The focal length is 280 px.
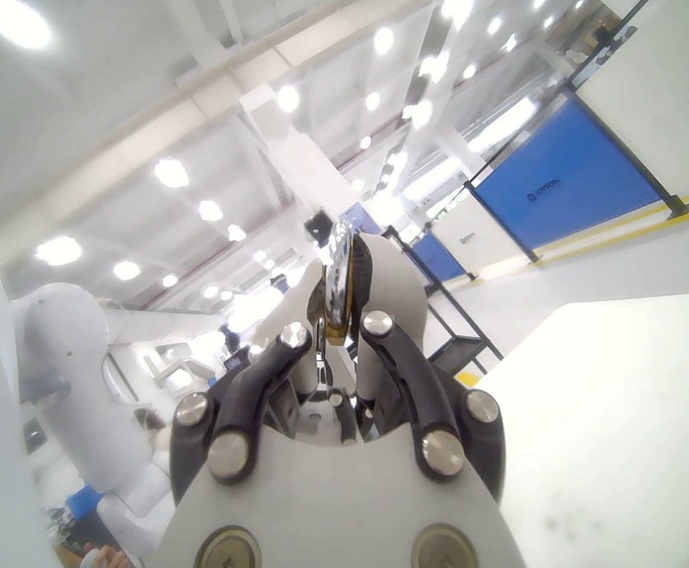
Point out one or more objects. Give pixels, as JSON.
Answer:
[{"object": "padlock", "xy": [333, 309]}]

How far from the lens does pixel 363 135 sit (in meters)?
4.25

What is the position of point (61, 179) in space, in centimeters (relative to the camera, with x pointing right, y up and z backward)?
(-224.2, 81.5, -205.0)

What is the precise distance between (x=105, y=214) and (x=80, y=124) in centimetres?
104.2

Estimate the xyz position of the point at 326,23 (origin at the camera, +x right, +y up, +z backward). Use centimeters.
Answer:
(-16.1, 220.0, -217.9)

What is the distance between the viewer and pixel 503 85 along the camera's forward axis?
487.8 centimetres

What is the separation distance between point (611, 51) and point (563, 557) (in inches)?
94.48

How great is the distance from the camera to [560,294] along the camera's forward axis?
2.11 m

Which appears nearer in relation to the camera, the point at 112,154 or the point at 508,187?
the point at 112,154

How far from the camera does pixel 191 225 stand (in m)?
3.74

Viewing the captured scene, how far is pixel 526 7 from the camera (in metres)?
3.50

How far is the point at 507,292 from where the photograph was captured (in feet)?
9.94

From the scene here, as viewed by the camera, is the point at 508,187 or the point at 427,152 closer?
the point at 508,187

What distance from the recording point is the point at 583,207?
2.29m

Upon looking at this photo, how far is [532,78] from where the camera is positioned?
15.961 feet

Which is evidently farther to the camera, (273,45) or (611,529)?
(273,45)

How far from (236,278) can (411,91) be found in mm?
4459

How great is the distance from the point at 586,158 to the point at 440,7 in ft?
8.77
